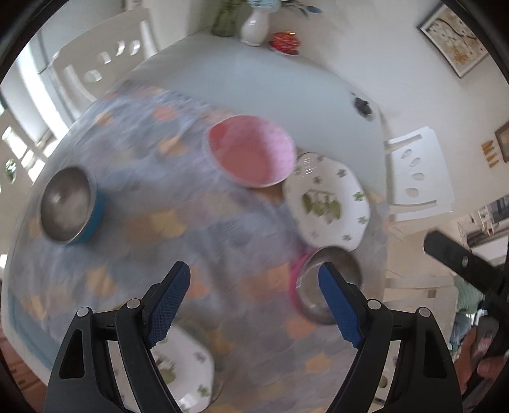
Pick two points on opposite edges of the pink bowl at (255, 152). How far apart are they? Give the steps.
Actual size ≈ 13.7 cm
Edge pixels: (209, 130), (292, 171)
Size in pixels = sqrt((292 - 209)^2 + (171 - 130)^2) = 93 px
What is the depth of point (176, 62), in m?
0.385
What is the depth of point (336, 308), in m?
0.081
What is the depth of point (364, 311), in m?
0.065
